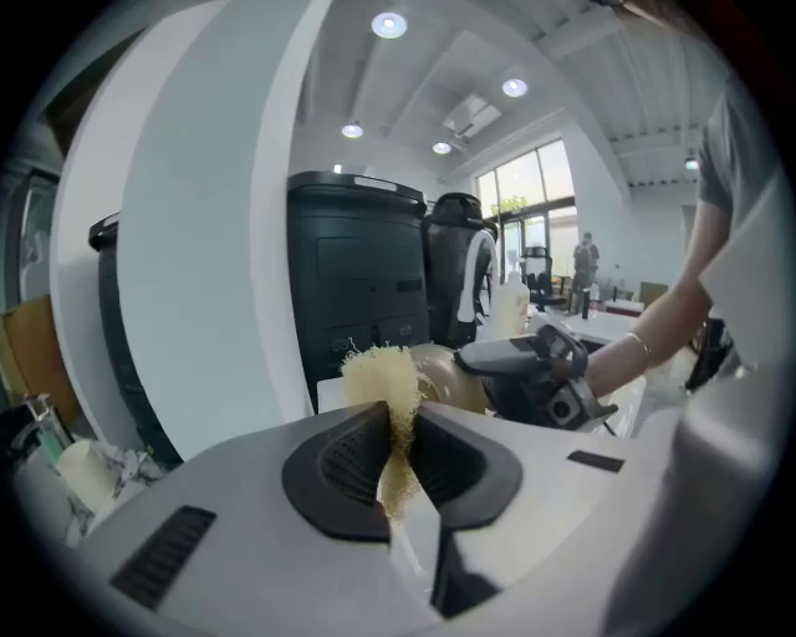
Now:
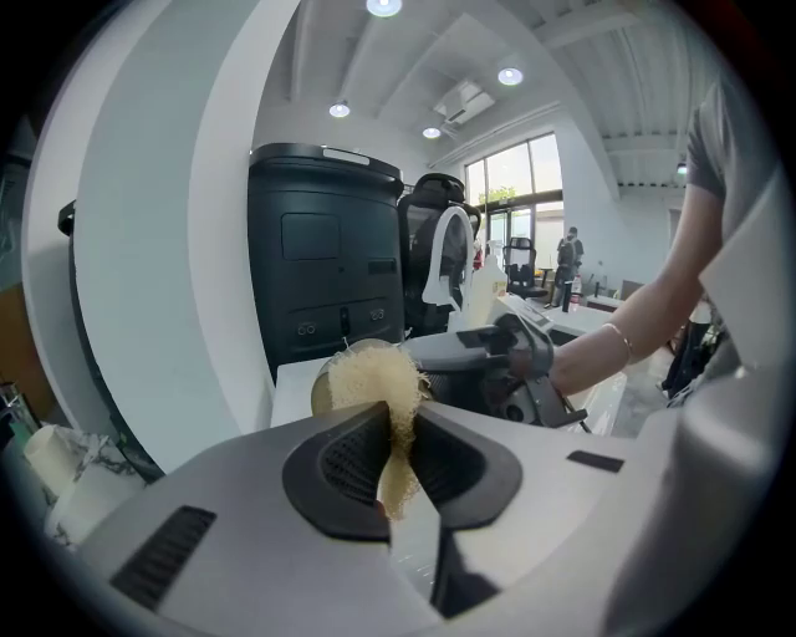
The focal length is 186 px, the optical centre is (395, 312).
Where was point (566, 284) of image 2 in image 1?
[584, 291]
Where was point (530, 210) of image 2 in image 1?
[543, 218]
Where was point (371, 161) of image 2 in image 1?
[397, 186]
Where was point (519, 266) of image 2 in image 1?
[536, 275]
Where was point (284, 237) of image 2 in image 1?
[319, 259]
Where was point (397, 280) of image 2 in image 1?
[422, 296]
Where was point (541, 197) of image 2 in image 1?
[553, 204]
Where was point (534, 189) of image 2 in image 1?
[546, 197]
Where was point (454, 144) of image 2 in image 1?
[464, 158]
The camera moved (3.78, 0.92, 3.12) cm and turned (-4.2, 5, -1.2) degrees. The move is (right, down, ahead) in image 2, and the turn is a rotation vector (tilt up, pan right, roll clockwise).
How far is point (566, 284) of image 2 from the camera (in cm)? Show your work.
In image 1: (584, 291)
Lens distortion: too large to triangulate
Depth: about 85.1 cm
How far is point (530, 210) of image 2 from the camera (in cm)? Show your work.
In image 1: (543, 218)
Lens distortion: too large to triangulate
Depth: about 376.4 cm
